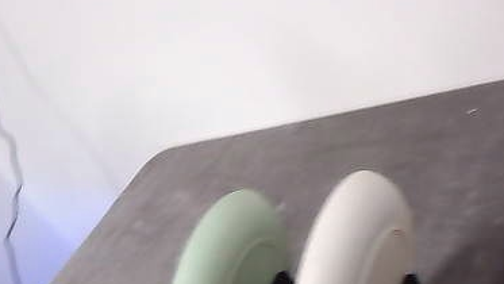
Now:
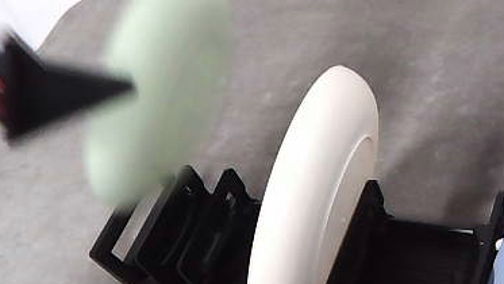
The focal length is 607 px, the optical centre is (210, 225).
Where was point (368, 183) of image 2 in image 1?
[406, 277]
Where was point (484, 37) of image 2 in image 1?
out of view
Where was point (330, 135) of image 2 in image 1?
[359, 221]
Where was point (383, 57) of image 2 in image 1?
[424, 180]
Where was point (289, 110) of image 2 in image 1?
hidden
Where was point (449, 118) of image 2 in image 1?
[486, 228]
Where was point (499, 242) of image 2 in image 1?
out of view
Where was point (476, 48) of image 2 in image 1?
out of view
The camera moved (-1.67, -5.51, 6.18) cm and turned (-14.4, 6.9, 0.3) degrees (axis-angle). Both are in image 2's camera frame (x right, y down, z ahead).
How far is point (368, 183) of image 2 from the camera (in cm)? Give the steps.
Match in image 1: (406, 277)
Lens distortion: small
With the camera's turn undone = (406, 277) rotated by (14.4, -6.9, -0.3) degrees = (329, 123)
Disparity in y = 123 - 183 = -60 px
Pixels from centre = 123 - 225 = -102 px
Depth = (focal length · move down - pixels from centre · move ahead) / disparity = (607 · (-5.51) - (-102) · 6.18) / (-60) = (-3344.57 - (-630.36)) / (-60) = -2714.21 / (-60) = 45.2 cm
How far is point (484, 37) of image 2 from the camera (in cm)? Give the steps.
Match in image 1: out of view, so can't triangulate
Estimated depth ≈ 58.0 cm
